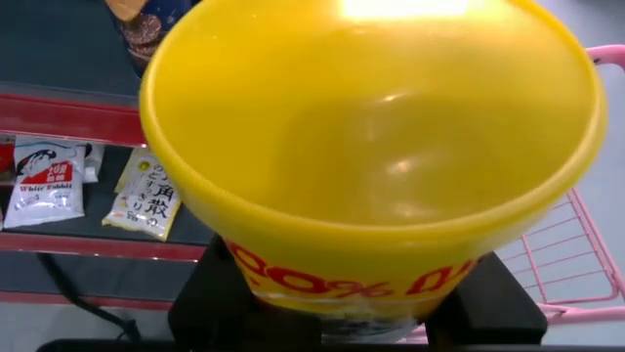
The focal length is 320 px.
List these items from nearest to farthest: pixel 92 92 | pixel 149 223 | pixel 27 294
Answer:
pixel 92 92 < pixel 149 223 < pixel 27 294

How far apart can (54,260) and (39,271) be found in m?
0.042

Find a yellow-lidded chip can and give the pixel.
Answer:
(371, 147)

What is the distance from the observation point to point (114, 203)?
643mm

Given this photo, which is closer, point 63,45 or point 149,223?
point 63,45

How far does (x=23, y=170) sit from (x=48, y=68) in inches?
18.94

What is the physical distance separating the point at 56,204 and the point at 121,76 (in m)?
0.487

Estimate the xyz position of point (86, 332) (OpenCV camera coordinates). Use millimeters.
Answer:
(-691, 482, 996)

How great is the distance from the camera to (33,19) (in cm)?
32.8

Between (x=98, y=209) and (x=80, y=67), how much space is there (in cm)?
45.1

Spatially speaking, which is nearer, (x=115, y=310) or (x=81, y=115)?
(x=81, y=115)

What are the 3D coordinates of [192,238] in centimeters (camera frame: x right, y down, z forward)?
(-23.9, 12.5, 65.8)

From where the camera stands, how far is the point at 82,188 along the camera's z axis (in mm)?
661

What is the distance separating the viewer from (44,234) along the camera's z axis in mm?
625

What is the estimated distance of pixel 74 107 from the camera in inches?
11.34

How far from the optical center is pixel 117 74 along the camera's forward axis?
0.989ft

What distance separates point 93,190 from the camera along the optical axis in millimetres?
674

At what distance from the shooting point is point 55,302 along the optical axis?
37.74 inches
